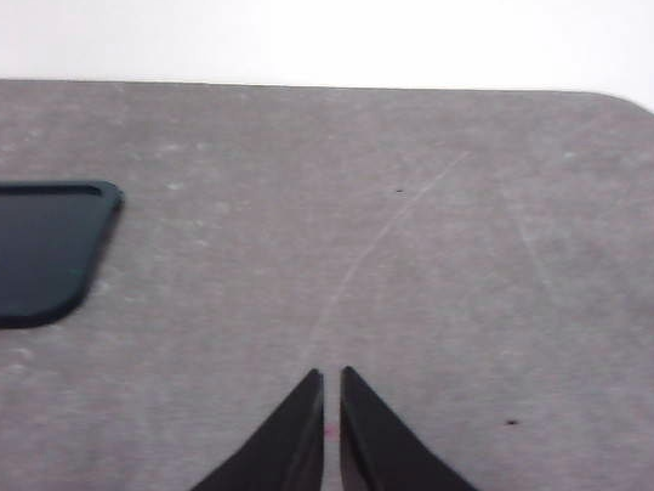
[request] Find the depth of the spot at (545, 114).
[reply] 26.1in
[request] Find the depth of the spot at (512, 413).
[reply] 10.5in
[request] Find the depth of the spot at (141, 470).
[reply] 9.1in
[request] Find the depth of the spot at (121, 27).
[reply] 25.4in
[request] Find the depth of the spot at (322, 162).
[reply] 20.1in
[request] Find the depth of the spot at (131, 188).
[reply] 17.4in
